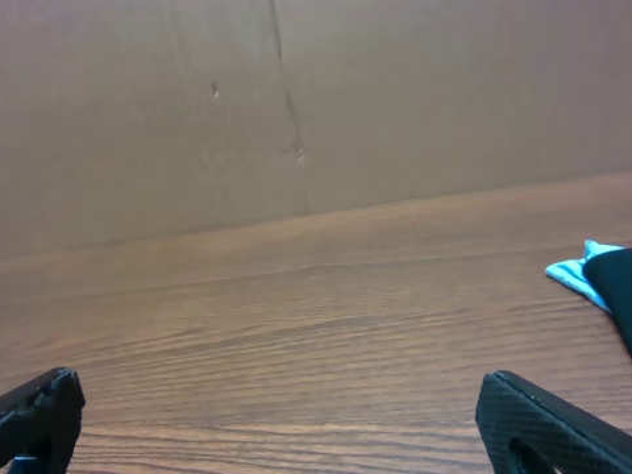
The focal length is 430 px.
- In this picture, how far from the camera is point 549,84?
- 54.9 cm
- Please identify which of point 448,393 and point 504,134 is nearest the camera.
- point 448,393
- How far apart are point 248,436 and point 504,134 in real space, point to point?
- 48.8 cm
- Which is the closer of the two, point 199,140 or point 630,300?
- point 630,300
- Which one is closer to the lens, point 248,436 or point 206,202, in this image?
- point 248,436
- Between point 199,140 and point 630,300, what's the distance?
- 52.4 cm
